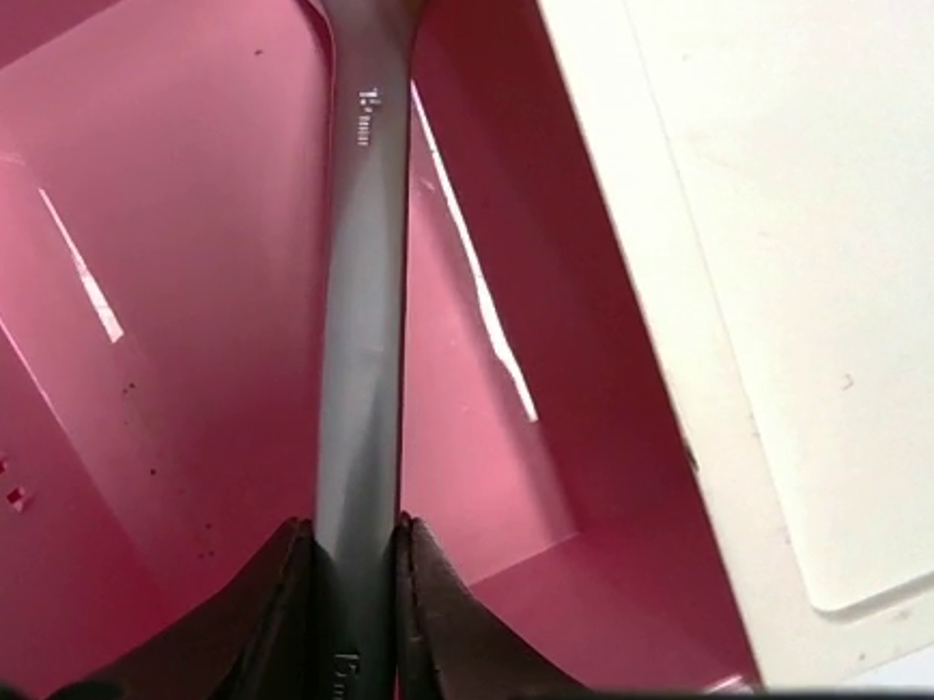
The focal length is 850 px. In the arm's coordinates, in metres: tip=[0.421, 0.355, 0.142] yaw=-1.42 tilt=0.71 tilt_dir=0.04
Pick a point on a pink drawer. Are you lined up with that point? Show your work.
Pink drawer: at (16, 143)
Spot straight below the gripper: (356, 535)
Error right in the image ≈ -0.067 m
Error up in the image ≈ 0.071 m
Image right, in the arm's axes = (cos(yaw), sin(yaw)) = (cos(-1.42), sin(-1.42)) = (0.150, -0.989)
Image up, in the arm's axes = (-sin(yaw), cos(yaw)) = (0.989, 0.150)
Move = error right * image right + error up * image up = -0.067 * (0.150, -0.989) + 0.071 * (0.989, 0.150) = (0.060, 0.077) m
New position = tip + move = (0.421, 0.355) + (0.060, 0.077) = (0.481, 0.432) m
Length of the move = sqrt(0.060^2 + 0.077^2) = 0.098 m
Lined up (within 0.02 m)? 0.098 >= 0.02, so no
